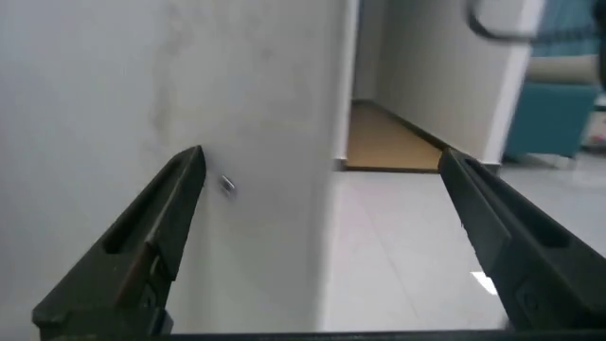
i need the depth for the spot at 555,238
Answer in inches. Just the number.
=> 3.1
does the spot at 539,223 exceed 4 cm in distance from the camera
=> yes
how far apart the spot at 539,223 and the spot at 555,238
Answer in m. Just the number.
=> 0.005
